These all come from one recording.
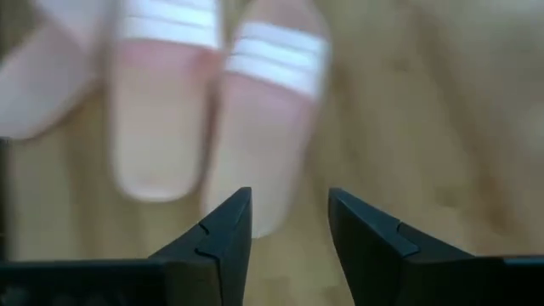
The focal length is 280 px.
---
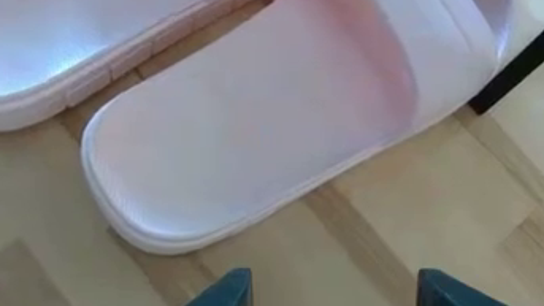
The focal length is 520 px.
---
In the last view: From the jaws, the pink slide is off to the right as seen in the photo.
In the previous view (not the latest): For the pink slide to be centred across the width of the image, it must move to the right.
